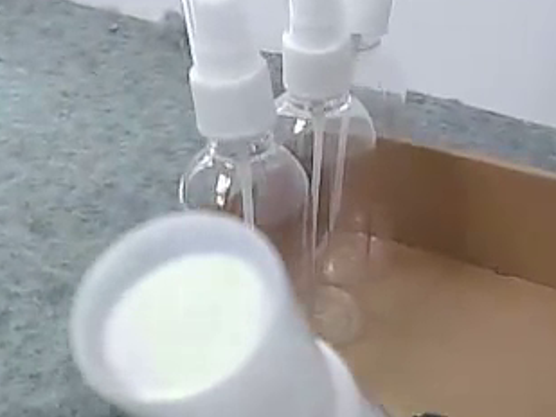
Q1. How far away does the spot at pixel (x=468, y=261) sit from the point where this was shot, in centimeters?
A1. 35.3 centimeters

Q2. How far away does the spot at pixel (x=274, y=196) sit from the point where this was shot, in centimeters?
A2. 24.6 centimeters

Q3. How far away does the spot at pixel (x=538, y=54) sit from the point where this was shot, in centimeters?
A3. 45.1 centimeters

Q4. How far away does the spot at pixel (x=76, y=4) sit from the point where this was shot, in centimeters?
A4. 63.8 centimeters

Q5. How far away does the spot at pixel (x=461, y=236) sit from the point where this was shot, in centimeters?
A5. 34.8 centimeters

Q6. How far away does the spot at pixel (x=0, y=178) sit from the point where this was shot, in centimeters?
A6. 42.2 centimeters

